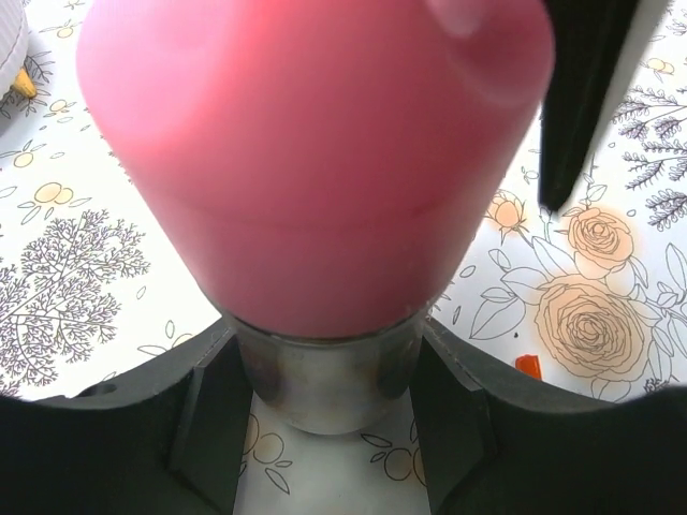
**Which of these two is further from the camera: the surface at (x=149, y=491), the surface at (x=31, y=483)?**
The surface at (x=149, y=491).

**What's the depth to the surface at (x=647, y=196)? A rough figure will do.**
Roughly 0.18 meters.

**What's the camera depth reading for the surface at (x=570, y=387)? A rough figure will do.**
Roughly 0.14 meters.

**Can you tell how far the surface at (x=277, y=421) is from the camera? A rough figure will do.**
Roughly 0.14 meters.

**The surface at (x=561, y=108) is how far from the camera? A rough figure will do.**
Roughly 0.06 meters.

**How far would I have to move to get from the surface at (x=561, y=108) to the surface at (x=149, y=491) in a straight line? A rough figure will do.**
Roughly 0.09 meters.

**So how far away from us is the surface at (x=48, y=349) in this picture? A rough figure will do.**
Roughly 0.15 meters.

